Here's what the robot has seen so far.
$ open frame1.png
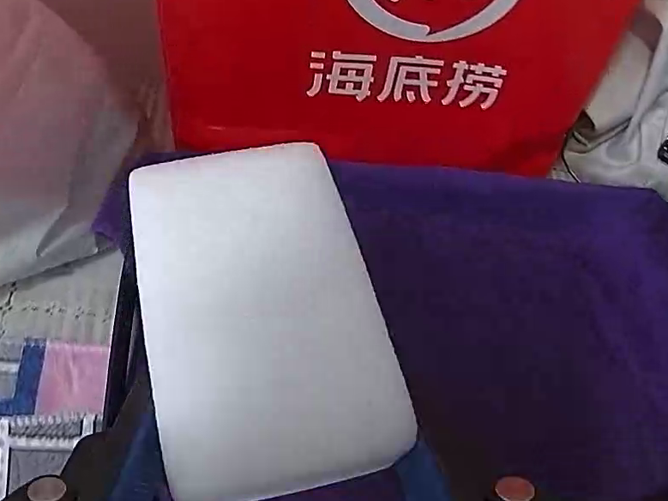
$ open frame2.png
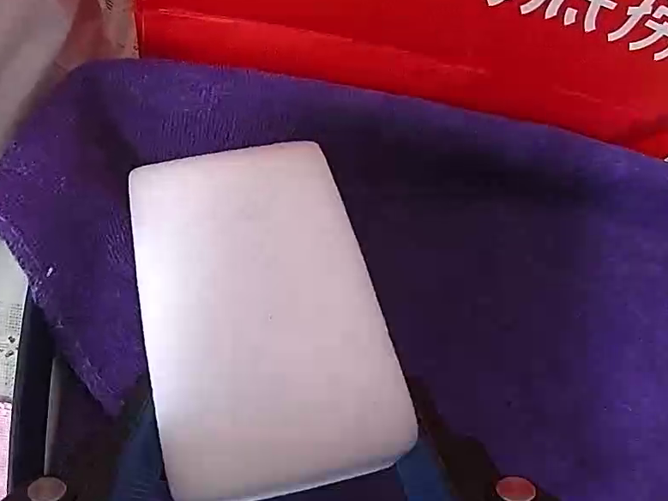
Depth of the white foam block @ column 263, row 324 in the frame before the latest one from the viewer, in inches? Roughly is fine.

4 inches, roughly.

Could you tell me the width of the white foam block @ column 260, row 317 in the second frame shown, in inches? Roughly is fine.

2 inches wide.

